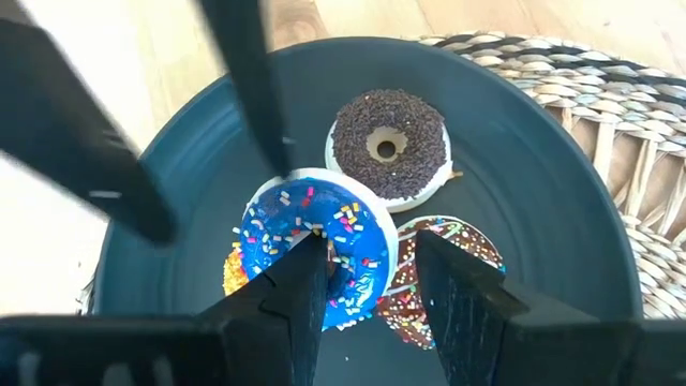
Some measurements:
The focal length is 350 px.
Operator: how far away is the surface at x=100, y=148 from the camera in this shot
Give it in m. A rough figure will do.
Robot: Approx. 0.06 metres
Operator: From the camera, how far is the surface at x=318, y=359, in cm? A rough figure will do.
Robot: Approx. 14 centimetres
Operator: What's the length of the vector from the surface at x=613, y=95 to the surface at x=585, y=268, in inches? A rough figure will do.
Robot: Approx. 3 inches
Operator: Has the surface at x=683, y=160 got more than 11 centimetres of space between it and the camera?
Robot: Yes
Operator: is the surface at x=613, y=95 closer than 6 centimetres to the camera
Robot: No
